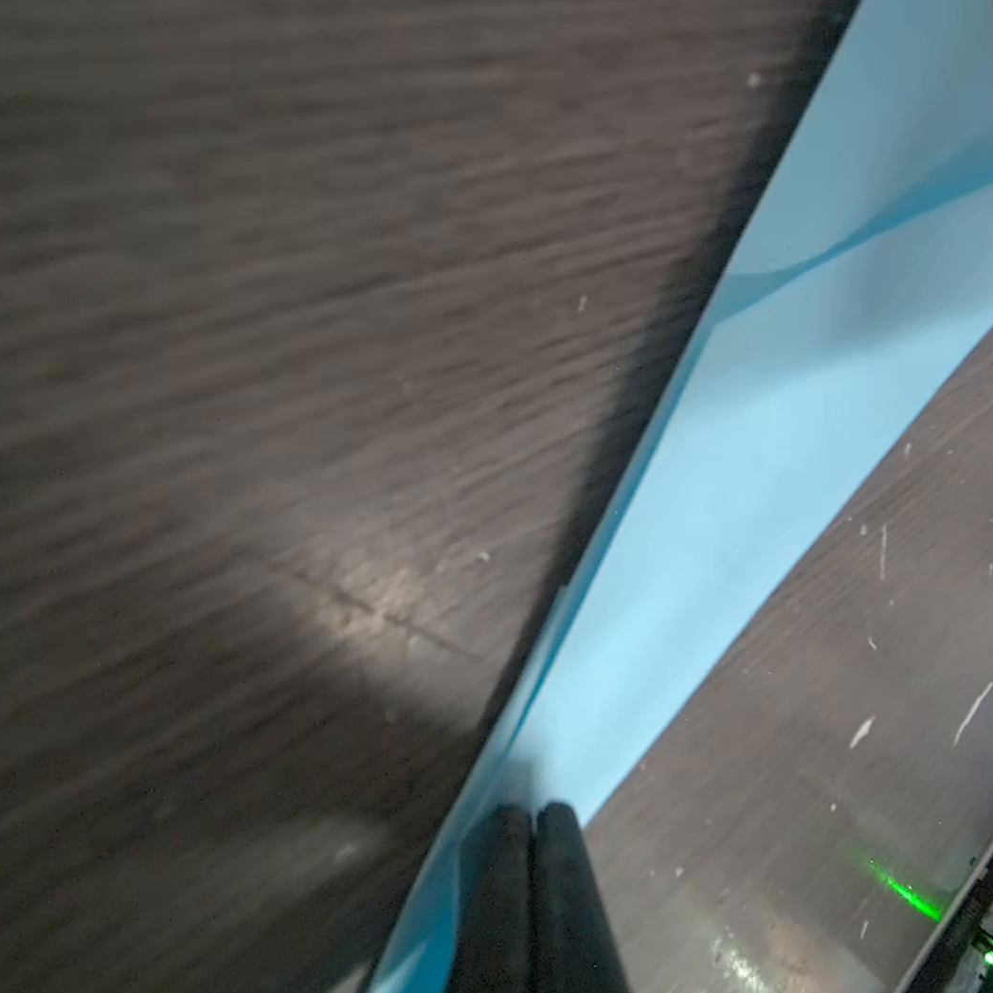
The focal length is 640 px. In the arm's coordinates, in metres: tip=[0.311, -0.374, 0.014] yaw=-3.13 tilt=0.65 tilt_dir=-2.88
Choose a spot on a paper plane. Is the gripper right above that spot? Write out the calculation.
Paper plane: pixel (775, 432)
Where the gripper would land: (504, 833)
Gap right in the image: about 0.047 m
Gap up in the image: about 0.053 m
Image right, in the arm's axes = (cos(yaw), sin(yaw)) = (cos(-3.13), sin(-3.13)) = (-1.000, -0.012)
Image up, in the arm's axes = (-sin(yaw), cos(yaw)) = (0.012, -1.000)
Move = gap right * image right + gap up * image up = 0.047 * (-1.000, -0.012) + 0.053 * (0.012, -1.000) = (-0.046, -0.054) m
New position = tip + move = (0.311, -0.374) + (-0.046, -0.054) = (0.265, -0.428) m
Length of the move = sqrt((-0.046)^2 + (-0.054)^2) = 0.071 m
Lined up (within 0.02 m)? 0.071 >= 0.02, so no
